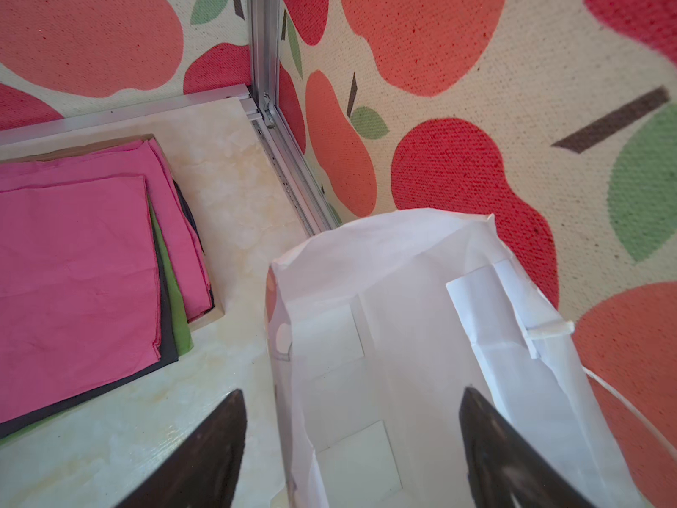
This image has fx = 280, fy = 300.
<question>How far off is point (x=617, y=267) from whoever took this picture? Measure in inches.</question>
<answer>5.8</answer>
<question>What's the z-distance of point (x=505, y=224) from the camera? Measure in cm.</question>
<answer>19.9</answer>
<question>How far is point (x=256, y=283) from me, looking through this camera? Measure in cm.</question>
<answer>36.1</answer>
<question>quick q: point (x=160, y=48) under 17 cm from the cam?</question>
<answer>no</answer>
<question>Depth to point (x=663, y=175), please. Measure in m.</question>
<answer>0.119</answer>
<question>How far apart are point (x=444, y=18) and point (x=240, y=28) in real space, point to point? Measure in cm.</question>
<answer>33.9</answer>
